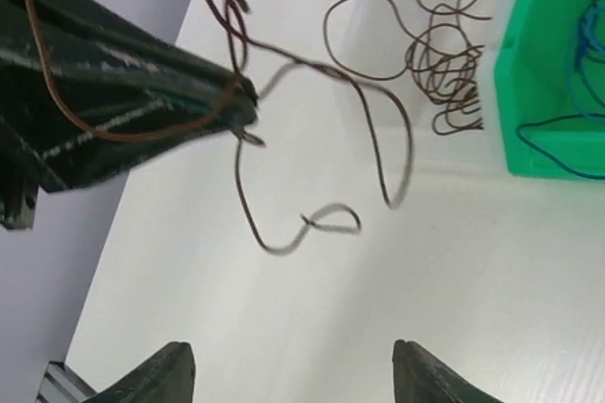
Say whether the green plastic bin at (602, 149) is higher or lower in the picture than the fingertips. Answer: higher
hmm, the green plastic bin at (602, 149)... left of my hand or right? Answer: right
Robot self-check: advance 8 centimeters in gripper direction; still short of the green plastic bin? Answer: yep
